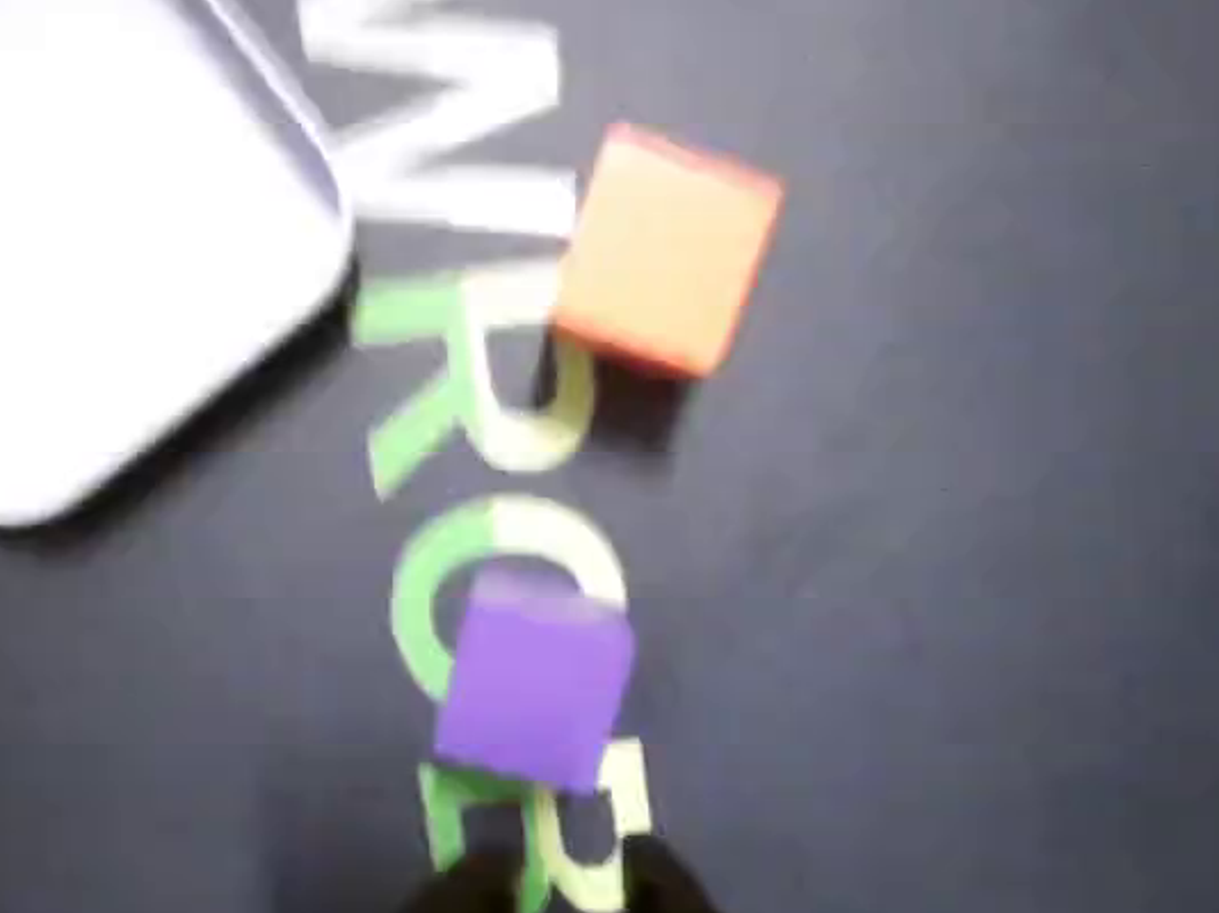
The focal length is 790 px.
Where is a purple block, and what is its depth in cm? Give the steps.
Pixel: (544, 656)
Endpoints: (454, 660), (618, 701)
Apparent span = sqrt((618 - 454)^2 + (701 - 660)^2) = 169 px
True span ≈ 2.4 cm
Distance = focal length * true span / apparent span = 790 * 2.4 / 169 = 11.2 cm
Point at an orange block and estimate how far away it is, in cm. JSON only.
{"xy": [674, 227], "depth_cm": 10.1}
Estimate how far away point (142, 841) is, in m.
0.143
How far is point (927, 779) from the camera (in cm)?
14.1
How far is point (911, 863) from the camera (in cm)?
14.4
